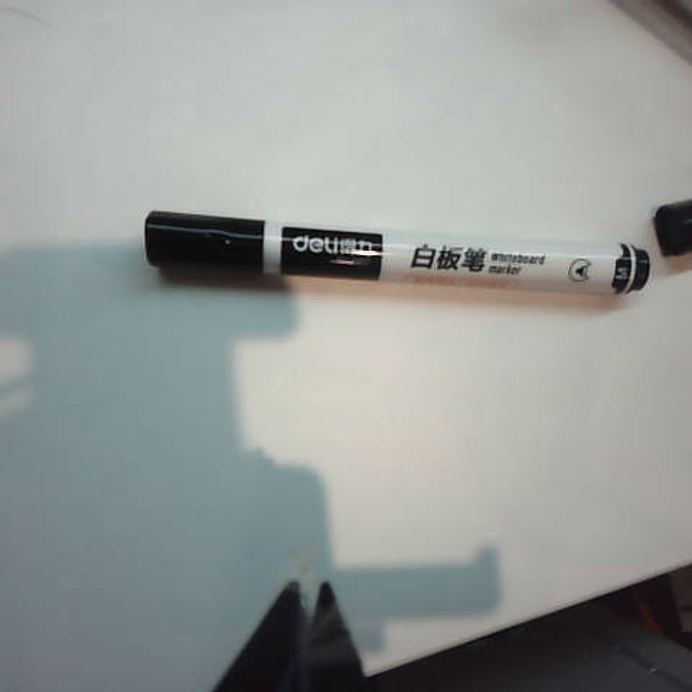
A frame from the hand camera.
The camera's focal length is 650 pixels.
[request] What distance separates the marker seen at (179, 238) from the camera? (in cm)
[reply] Approximately 17 centimeters.
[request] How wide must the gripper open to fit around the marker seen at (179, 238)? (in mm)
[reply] Approximately 14 millimeters.
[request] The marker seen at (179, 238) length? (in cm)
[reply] Approximately 14 centimeters.
